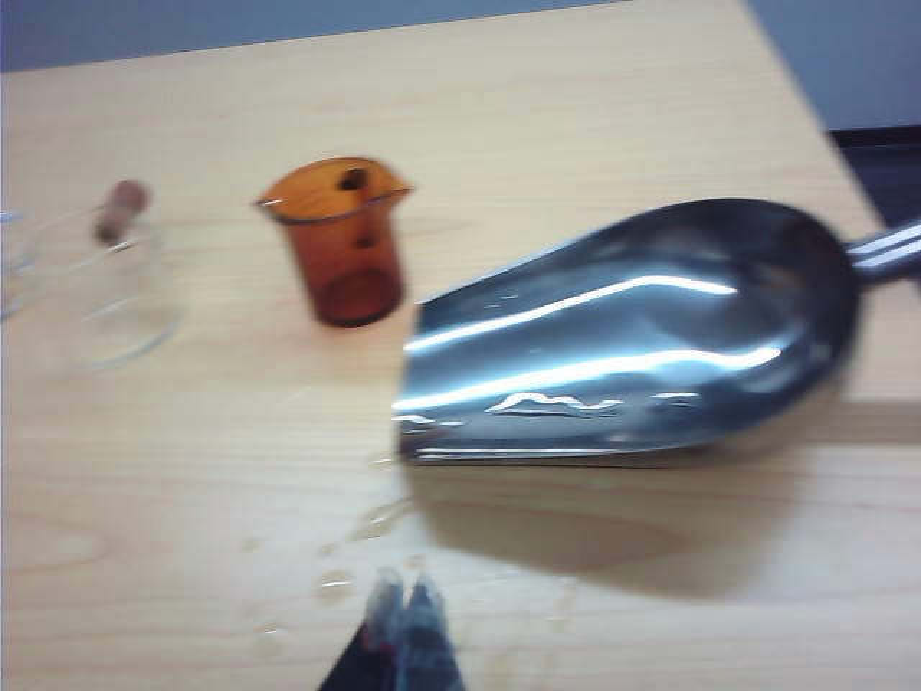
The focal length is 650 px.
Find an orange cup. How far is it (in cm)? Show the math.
Position in the image: (338, 238)
Endpoints: (316, 161), (394, 309)
Span in the image = sqrt((394 - 316)^2 + (309 - 161)^2) = 167 px
True span: about 7.9 cm
Distance from the camera = focal length * true span / span in the image = 650 * 7.9 / 167 = 30.7 cm
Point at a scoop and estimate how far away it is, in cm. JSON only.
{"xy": [633, 339], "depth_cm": 25.5}
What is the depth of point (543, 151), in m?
0.424
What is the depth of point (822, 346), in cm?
21.3
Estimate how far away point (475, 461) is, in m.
0.244
